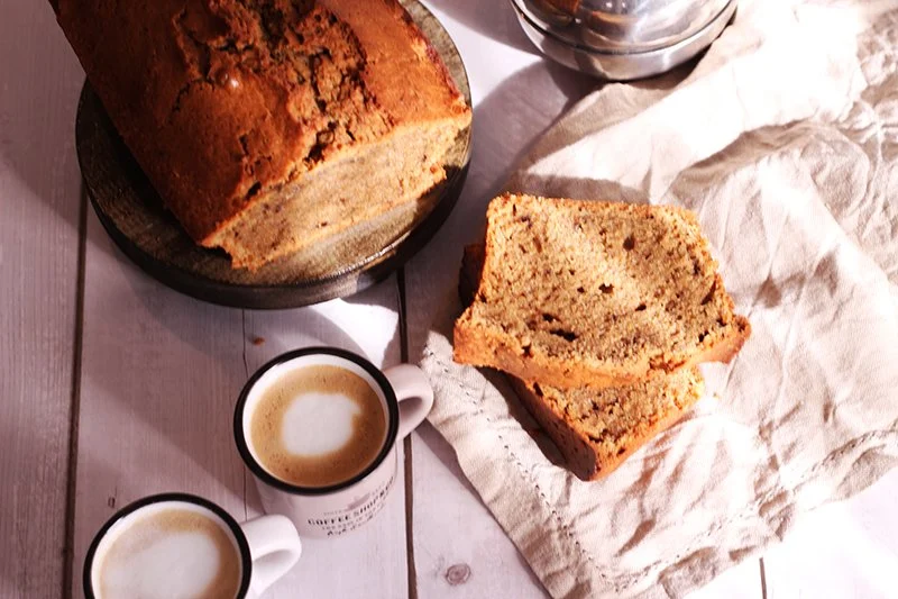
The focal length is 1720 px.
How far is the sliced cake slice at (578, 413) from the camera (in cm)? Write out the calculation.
Opposite edges: (460, 263), (698, 401)
Physical size ≈ 12.0 cm
Apparent size = √((698 − 460)² + (401 − 263)²) = 275 px
Distance from the camera = focal length × physical size / apparent size = 1720 × 12.0 / 275 = 75.1 cm
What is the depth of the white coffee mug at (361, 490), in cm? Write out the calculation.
Opposite edges: (234, 410), (431, 410)
Physical size ≈ 8.1 cm
Apparent size = 431 − 234 = 197 px
Distance from the camera = focal length × physical size / apparent size = 1720 × 8.1 / 197 = 70.7 cm
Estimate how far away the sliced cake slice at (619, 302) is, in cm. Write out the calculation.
Opposite edges: (460, 313), (748, 336)
Physical size ≈ 12.8 cm
Apparent size = √((748 − 460)² + (336 − 313)²) = 289 px
Distance from the camera = focal length × physical size / apparent size = 1720 × 12.8 / 289 = 76.2 cm
